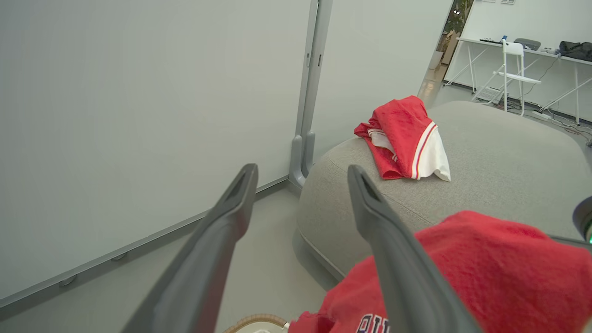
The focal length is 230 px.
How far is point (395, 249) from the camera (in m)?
0.067
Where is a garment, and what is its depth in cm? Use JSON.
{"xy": [407, 139], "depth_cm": 43.8}
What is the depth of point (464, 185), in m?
0.403
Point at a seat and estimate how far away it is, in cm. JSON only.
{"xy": [499, 152], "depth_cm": 52.3}
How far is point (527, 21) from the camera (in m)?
2.713
